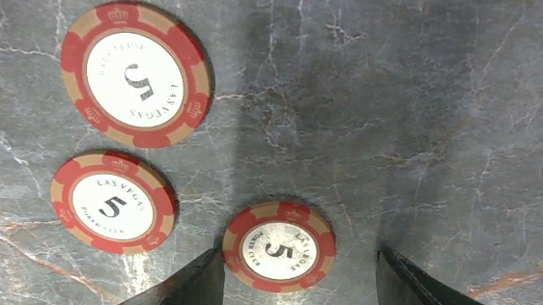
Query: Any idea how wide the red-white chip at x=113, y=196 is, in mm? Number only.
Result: 40
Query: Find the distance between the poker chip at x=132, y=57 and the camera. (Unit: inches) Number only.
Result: 4.3
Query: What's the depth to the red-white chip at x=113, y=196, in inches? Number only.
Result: 5.3
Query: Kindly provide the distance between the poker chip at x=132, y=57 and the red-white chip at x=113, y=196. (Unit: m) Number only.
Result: 0.047
